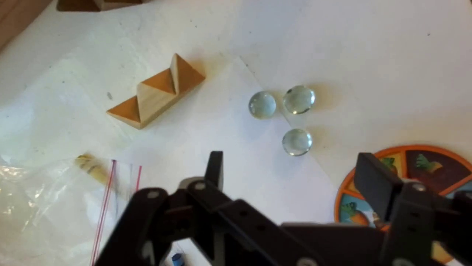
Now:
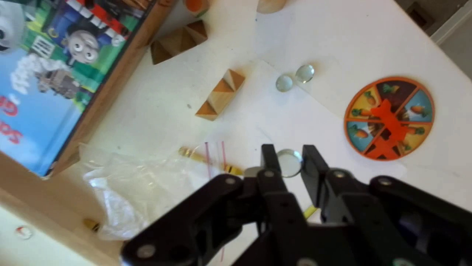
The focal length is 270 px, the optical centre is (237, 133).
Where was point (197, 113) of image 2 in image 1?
[110, 111]
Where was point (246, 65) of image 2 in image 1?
[211, 59]
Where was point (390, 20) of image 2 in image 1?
[461, 55]
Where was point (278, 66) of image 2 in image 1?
[260, 75]
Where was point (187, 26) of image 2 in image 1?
out of view
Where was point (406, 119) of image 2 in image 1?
hidden
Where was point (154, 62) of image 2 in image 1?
[60, 6]
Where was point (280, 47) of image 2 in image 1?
[272, 46]
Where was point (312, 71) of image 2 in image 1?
[311, 98]
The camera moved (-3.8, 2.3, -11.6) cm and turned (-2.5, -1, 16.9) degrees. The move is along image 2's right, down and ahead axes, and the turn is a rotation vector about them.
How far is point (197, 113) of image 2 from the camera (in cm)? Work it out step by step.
Match in image 1: (110, 111)
Lens distortion: small
Corrected for the turn = (110, 111) rotated by (2.5, 1, -16.9) degrees = (113, 137)
Disparity in x = 113 - 197 = -84 px
Pixels from centre = 113 - 237 = -124 px
Depth = (focal length * move right - pixels from centre * move ahead) / disparity = (270 * (-3.8) - (-124) * (-11.6)) / (-84) = (-1026 - 1438.4) / (-84) = -2464.4 / (-84) = 29.3 cm
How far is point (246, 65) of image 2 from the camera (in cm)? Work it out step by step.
Match in image 1: (211, 59)
Lens distortion: small
Corrected for the turn = (211, 59) rotated by (2.5, 1, -16.9) degrees = (193, 57)
Disparity in x = 193 - 246 = -53 px
Pixels from centre = 193 - 237 = -44 px
Depth = (focal length * move right - pixels from centre * move ahead) / disparity = (270 * (-3.8) - (-44) * (-11.6)) / (-53) = (-1026 - 510.4) / (-53) = -1536.4 / (-53) = 29.0 cm
